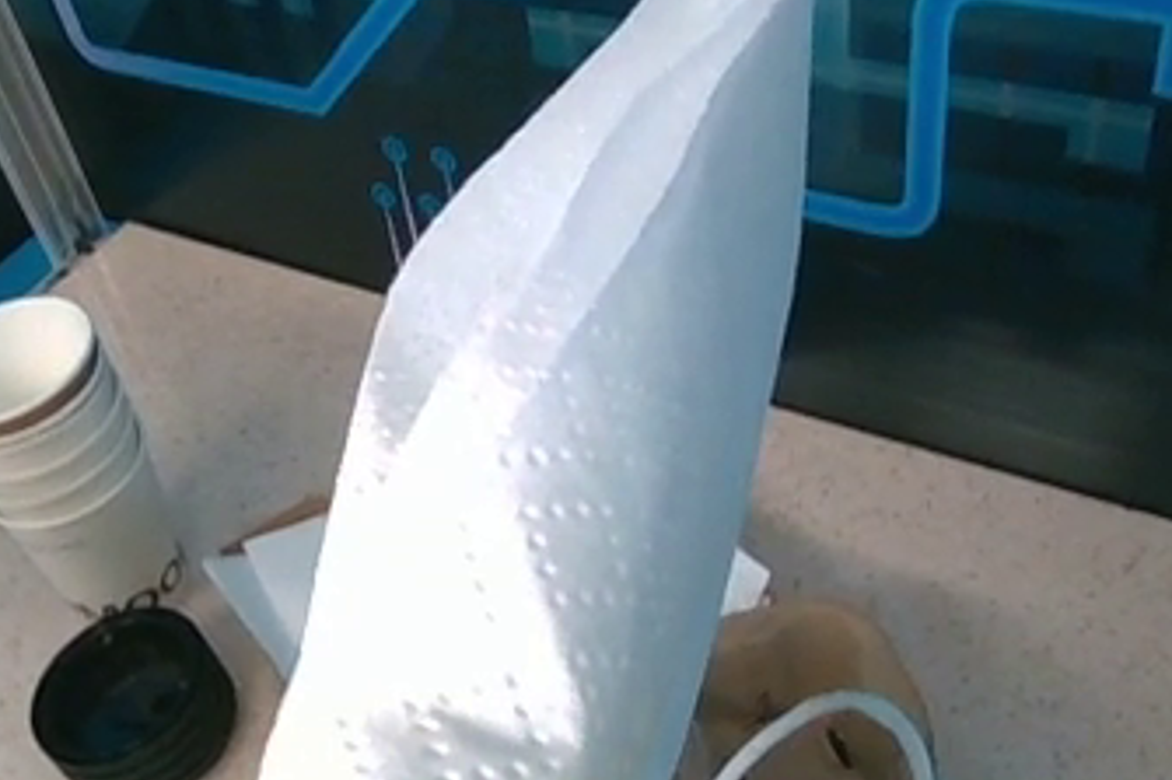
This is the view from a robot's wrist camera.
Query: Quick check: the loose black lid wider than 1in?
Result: yes
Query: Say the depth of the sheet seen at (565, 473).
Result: 2.9in
